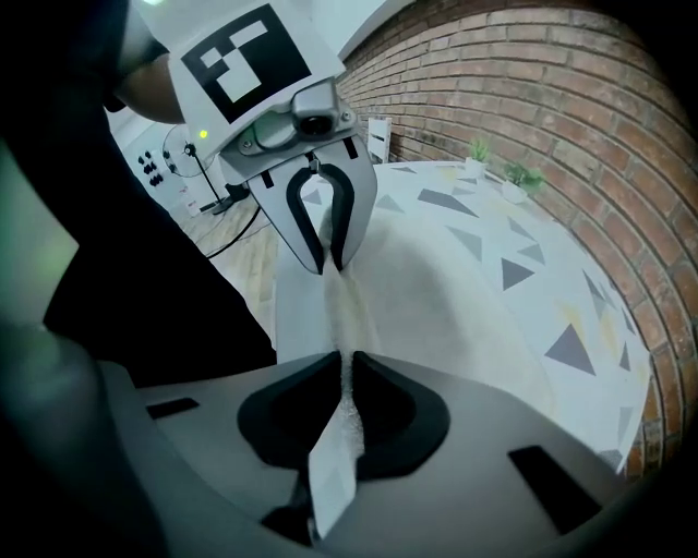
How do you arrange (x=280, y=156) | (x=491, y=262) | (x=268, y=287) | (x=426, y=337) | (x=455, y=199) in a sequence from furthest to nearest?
(x=268, y=287) → (x=455, y=199) → (x=491, y=262) → (x=426, y=337) → (x=280, y=156)

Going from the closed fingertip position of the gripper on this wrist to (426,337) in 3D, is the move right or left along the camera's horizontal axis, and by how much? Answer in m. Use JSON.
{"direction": "right", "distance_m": 0.073}

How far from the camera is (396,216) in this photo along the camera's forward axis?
0.810 ft

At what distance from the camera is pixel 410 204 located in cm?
26.8

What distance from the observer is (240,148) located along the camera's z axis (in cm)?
7.8

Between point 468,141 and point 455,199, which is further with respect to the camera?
point 468,141

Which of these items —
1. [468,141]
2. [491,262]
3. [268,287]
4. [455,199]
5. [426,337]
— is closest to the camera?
[426,337]

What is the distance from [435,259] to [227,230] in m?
2.141

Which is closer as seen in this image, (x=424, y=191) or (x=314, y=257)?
(x=314, y=257)

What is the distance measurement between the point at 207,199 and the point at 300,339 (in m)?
3.117

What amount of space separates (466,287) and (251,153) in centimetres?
22.4

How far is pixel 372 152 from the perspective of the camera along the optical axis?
1001 mm

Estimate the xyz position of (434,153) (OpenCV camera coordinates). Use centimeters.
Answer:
(35.4, -52.4, 56.8)

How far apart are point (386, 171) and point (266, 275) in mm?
1078

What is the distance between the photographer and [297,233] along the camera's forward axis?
0.414 ft

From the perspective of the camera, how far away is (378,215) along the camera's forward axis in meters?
0.252

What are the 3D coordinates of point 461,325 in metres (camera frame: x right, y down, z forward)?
(0.103, 0.047, 0.135)

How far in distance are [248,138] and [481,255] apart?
0.267 metres

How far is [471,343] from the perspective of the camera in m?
0.123

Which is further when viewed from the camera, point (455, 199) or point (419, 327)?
point (455, 199)

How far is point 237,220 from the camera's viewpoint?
5.573ft

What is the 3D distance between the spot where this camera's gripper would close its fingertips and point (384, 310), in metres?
0.063

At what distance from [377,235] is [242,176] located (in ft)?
0.559

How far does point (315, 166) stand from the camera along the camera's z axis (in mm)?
110

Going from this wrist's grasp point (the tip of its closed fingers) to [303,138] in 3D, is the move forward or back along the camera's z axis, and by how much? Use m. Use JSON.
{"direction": "back", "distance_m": 0.019}

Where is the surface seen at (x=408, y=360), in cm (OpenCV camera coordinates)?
(4.6, 7.0, 12.3)

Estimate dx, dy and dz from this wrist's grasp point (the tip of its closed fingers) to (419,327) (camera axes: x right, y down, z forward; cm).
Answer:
(6.8, -0.6, 3.3)
